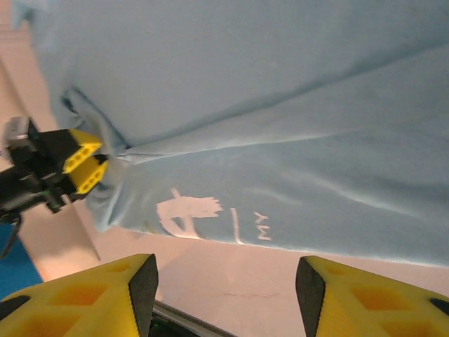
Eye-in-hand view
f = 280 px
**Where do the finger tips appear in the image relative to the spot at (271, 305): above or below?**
The finger tips appear above the spot at (271, 305) in the image.

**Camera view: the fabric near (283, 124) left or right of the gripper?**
Right, I think.

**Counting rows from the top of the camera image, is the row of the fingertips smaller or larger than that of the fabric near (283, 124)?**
The row number is larger for the fingertips.

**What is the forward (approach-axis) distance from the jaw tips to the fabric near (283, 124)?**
10.9 cm.

